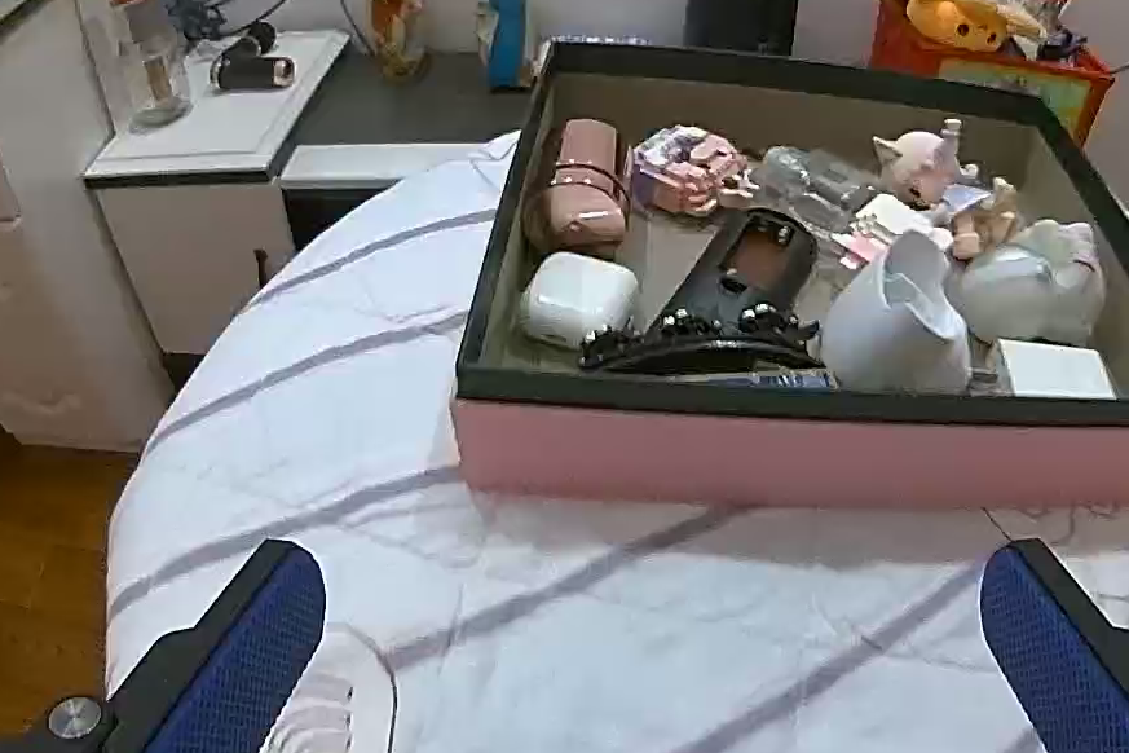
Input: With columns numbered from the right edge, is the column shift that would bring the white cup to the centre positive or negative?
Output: positive
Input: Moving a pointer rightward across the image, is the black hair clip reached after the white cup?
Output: no
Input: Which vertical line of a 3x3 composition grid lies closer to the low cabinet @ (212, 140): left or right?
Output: left
